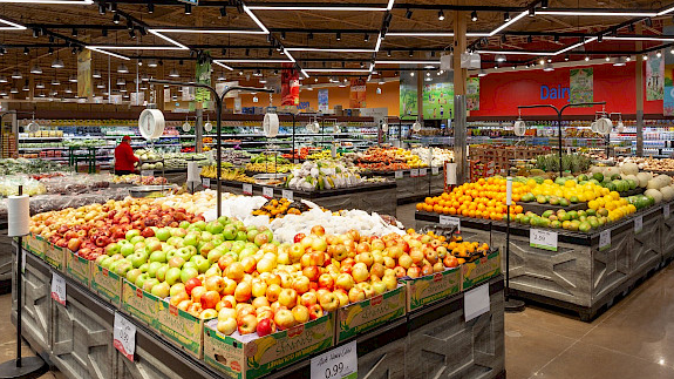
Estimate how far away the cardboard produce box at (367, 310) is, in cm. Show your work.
Edges: (335, 328), (407, 298)
Actual size ~ 37.4 cm
Size in pixels = sqrt((407 - 335)**2 + (328 - 298)**2) = 78 px
Focal length ~ 500 px
Distance = focal length * actual size / size in pixels = 500 * 37.4 / 78 = 239.7 cm
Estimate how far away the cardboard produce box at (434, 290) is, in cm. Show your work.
Edges: (406, 297), (462, 282)
Actual size ~ 32.3 cm
Size in pixels = sqrt((462 - 406)**2 + (297 - 282)**2) = 58 px
Distance = focal length * actual size / size in pixels = 500 * 32.3 / 58 = 278.4 cm
